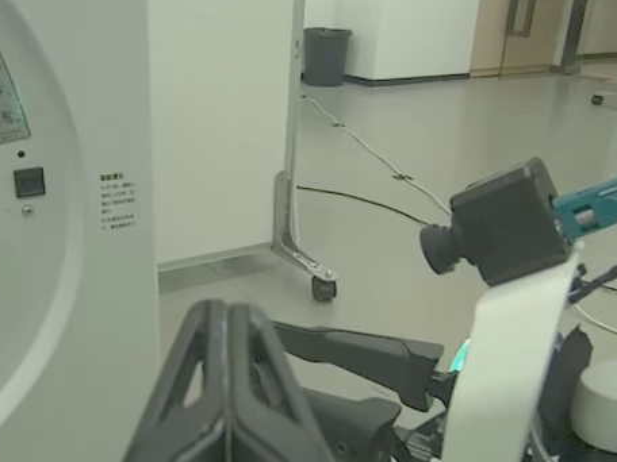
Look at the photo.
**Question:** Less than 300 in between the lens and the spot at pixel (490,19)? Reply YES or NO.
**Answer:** YES

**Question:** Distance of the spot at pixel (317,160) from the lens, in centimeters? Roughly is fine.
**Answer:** approx. 223 cm

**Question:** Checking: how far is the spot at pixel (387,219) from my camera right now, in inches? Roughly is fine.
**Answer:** approx. 70 in

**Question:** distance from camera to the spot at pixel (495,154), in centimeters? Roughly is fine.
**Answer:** approx. 244 cm

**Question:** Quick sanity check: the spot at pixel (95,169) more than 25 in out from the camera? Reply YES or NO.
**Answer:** NO

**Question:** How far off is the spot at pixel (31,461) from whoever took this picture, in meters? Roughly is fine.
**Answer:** approx. 0.52 m

